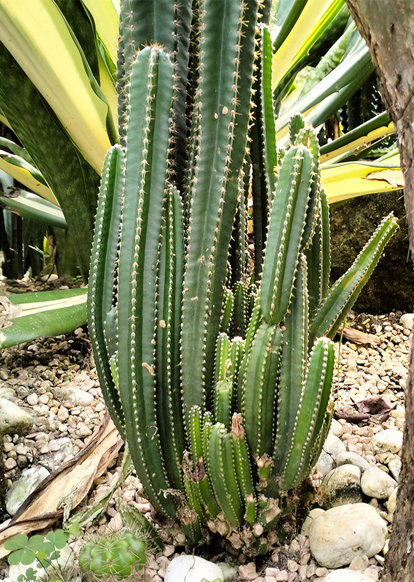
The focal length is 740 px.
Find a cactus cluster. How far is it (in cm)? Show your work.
Location: (112, 556)
Edge pixels: (78, 560), (145, 551)
Span in the image = sqrt((145 - 78)^2 + (560 - 551)^2) = 68 px
Actual span: about 8.1 cm
Distance = focal length * actual span / span in the image = 740 * 8.1 / 68 = 88.1 cm
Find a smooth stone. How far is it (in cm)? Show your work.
Location: (347, 534)
Edge pixels: (310, 546), (384, 522)
Span in the image = sqrt((384 - 310)^2 + (546 - 522)^2) = 78 px
Actual span: about 9.7 cm
Distance = focal length * actual span / span in the image = 740 * 9.7 / 78 = 92.0 cm
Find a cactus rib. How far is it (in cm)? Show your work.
Location: (143, 263)
Edge pixels: (146, 50), (149, 499)
Span in the image = sqrt((149 - 146)^2 + (499 - 50)^2) = 449 px
Actual span: about 53.2 cm
Distance = focal length * actual span / span in the image = 740 * 53.2 / 449 = 87.7 cm
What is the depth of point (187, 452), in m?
0.912
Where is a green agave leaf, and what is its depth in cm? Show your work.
Location: (326, 89)
Edge pixels: (277, 136), (369, 55)
Span in the image = sqrt((369 - 277)^2 + (136 - 55)^2) = 123 px
Actual span: about 24.3 cm
Distance = focal length * actual span / span in the image = 740 * 24.3 / 123 = 146.2 cm
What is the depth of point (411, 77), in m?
0.707
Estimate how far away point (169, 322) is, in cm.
91.0
